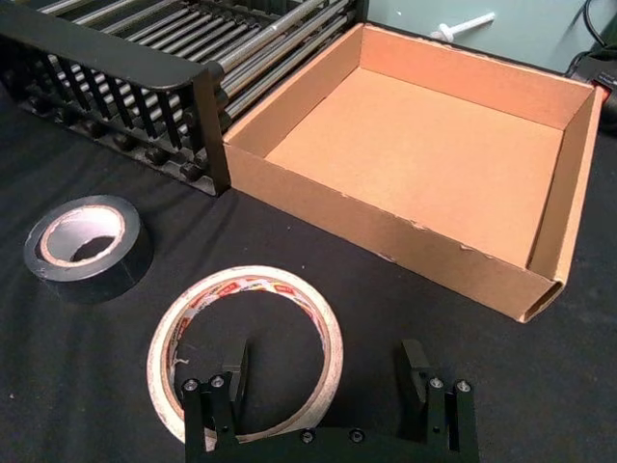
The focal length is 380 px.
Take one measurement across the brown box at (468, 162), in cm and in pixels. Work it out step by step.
Real size ≈ 20.3 cm
Endpoints: (289, 79), (580, 215)
Size in pixels = √((580 - 289)² + (215 - 79)²) = 321 px
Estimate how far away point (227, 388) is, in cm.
15.2
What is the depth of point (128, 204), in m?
0.217
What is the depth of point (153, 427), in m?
0.166
